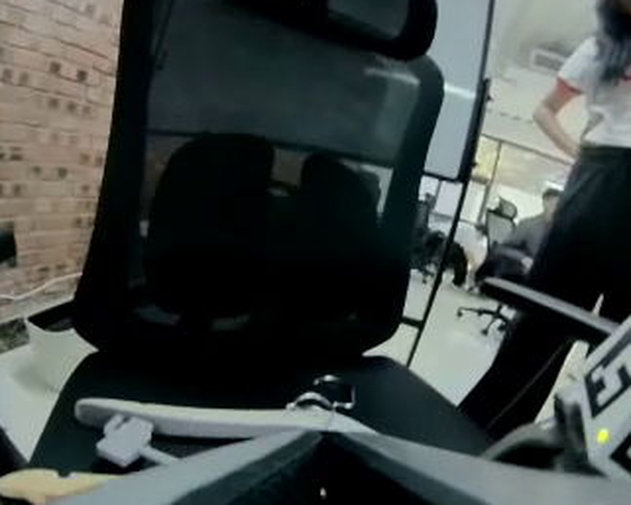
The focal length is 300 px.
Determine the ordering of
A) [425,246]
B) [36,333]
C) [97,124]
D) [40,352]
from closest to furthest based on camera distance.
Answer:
1. [40,352]
2. [36,333]
3. [97,124]
4. [425,246]

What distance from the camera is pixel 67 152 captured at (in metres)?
0.834

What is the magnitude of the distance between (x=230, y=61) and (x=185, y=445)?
1.380 ft

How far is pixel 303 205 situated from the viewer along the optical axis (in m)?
0.388

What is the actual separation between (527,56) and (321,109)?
3323 millimetres

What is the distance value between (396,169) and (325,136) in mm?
123

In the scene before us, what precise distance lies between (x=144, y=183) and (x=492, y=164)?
553.3 cm

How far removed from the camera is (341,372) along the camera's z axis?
1.288 feet

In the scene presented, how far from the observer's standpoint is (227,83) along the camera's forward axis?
333mm

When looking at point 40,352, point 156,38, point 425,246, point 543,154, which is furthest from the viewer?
point 543,154

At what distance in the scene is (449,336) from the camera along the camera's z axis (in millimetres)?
2046

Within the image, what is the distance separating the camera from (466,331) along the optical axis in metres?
2.198

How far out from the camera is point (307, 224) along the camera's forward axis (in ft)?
1.288

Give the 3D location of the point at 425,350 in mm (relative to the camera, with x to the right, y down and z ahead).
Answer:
(726, 633, 1806)

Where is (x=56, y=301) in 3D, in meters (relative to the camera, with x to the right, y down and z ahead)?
(-0.952, 0.157, 0.863)

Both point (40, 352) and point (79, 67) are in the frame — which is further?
point (79, 67)

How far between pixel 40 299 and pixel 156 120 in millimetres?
990

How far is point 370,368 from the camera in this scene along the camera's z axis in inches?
16.38

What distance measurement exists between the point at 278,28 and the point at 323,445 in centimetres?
45.1

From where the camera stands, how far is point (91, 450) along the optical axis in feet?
0.538

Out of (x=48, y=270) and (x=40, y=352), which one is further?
(x=48, y=270)

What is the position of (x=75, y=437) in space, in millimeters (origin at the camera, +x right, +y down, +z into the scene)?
(-195, 145, 170)

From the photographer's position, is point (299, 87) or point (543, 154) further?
point (543, 154)
